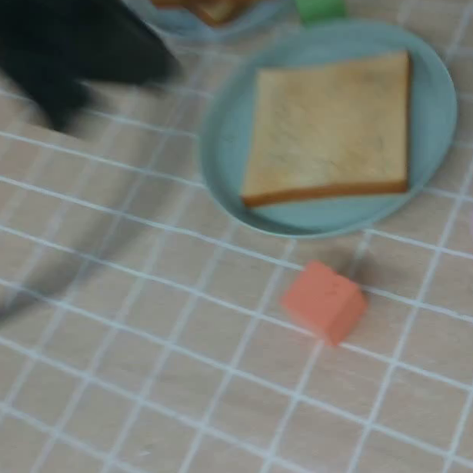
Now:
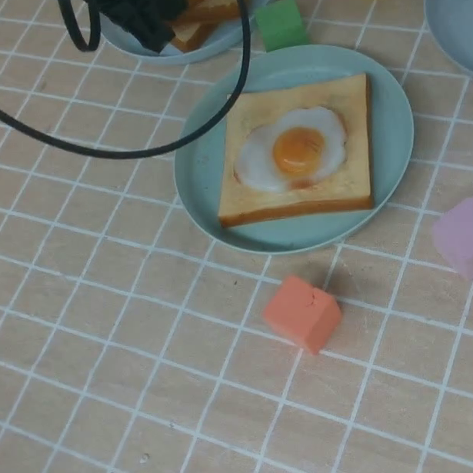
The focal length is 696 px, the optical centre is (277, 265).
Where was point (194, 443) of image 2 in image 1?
[199, 436]
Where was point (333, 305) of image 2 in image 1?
[357, 295]
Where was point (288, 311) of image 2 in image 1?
[308, 297]
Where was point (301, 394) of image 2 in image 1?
[318, 389]
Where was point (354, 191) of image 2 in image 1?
[387, 173]
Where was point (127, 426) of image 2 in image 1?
[130, 415]
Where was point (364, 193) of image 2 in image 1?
[399, 176]
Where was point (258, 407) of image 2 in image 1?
[271, 401]
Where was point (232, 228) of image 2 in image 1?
[255, 209]
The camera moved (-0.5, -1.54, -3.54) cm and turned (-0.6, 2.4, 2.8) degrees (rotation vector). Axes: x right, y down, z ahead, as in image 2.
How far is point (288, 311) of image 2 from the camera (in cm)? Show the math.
Match in image 1: (308, 297)
Lens distortion: small
Corrected for the turn = (308, 297) rotated by (0.6, -2.4, -2.8) degrees = (280, 289)
Shift in y = 289 − 311 = -22 px
Pixels from centre = 289 − 265 = 24 px
Depth = (focal length × move down − pixels from centre × move ahead) / shift = (696 × (-1.54) − 24 × (-3.54)) / (-22) = (-1071.84 − (-84.96)) / (-22) = -986.88 / (-22) = 44.9 cm
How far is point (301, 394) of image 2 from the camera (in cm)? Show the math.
Match in image 1: (318, 389)
Lens distortion: small
Corrected for the turn = (318, 389) rotated by (0.6, -2.4, -2.8) degrees = (295, 380)
Shift in y = 380 − 394 = -14 px
Pixels from centre = 380 − 265 = 115 px
Depth = (focal length × move down − pixels from centre × move ahead) / shift = (696 × (-1.54) − 115 × (-3.54)) / (-14) = (-1071.84 − (-407.1)) / (-14) = -664.74 / (-14) = 47.5 cm
